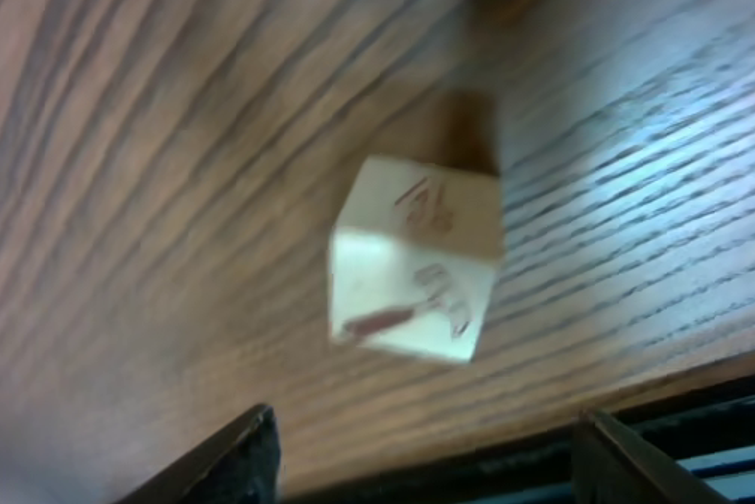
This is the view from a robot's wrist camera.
(1) For a straight-on approach to the white block, what lateral and vertical repositioning does the gripper need first?
A: left by 0.1 centimeters, then down by 3.4 centimeters
B: left by 0.1 centimeters, then up by 3.4 centimeters
Solution: B
(2) How far ahead, along the approach direction, is the white block from the gripper fingers?
Solution: 0.8 centimeters
